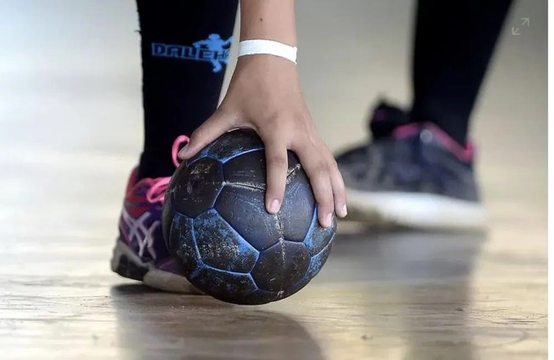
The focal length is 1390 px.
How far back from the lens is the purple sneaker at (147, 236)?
1.41m.
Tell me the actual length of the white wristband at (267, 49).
0.05m.
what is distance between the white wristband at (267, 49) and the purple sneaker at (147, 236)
0.26m.
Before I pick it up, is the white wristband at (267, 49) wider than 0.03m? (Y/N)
N.
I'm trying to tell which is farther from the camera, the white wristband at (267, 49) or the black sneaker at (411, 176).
The black sneaker.
